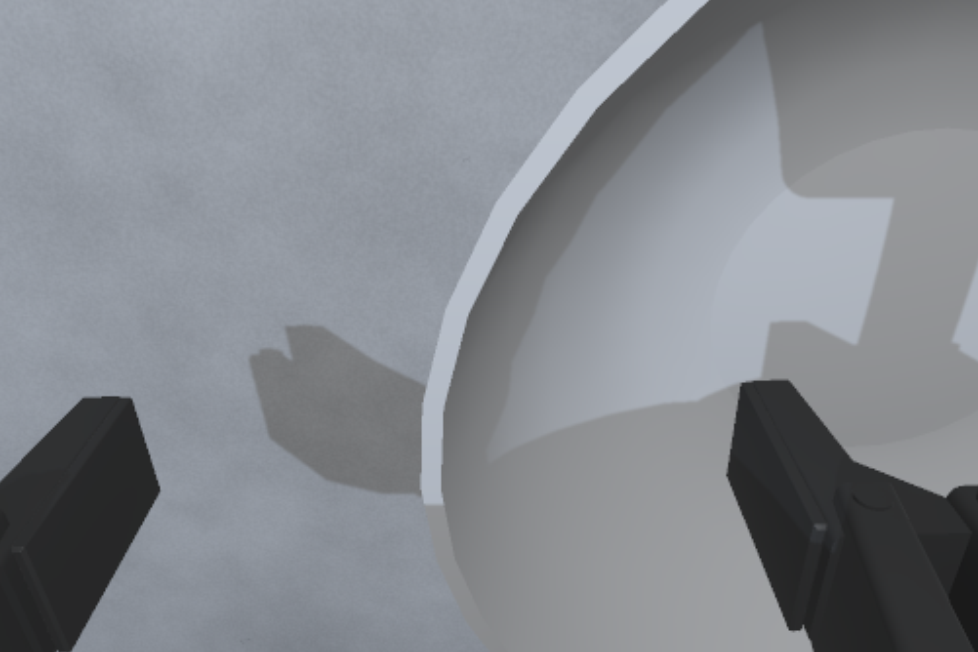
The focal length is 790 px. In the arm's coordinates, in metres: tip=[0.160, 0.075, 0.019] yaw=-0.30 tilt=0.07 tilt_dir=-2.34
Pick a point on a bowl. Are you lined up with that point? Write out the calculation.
Bowl: pixel (822, 243)
Spot straight below the gripper: (442, 436)
Error right in the image ≈ 0.072 m
Error up in the image ≈ 0.012 m
Image right, in the arm's axes = (cos(yaw), sin(yaw)) = (cos(-0.30), sin(-0.30)) = (0.955, -0.296)
Image up, in the arm's axes = (-sin(yaw), cos(yaw)) = (0.296, 0.955)
Move = error right · image right + error up · image up = 0.072 · (0.955, -0.296) + 0.012 · (0.296, 0.955) = (0.072, -0.010) m
Target = tip + move = (0.160, 0.075) + (0.072, -0.010) = (0.232, 0.065) m
Length of the move = √(0.072² + (-0.010)²) = 0.073 m
Lined up (within 0.02 m)? 0.073 ≥ 0.02, so no
